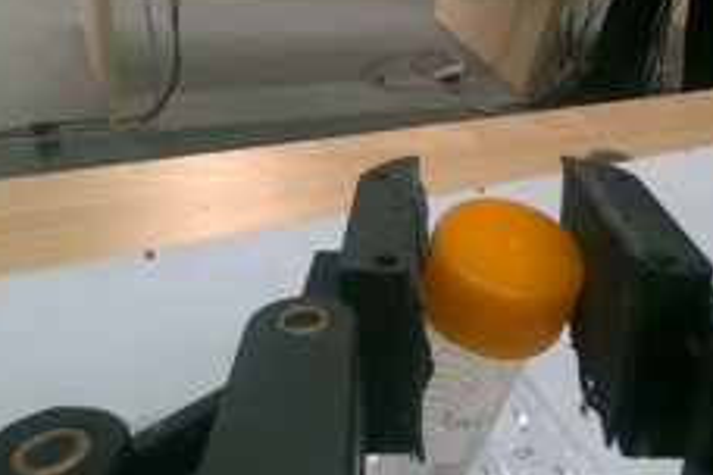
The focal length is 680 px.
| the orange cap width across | 2.0 cm |
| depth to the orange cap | 9.3 cm |
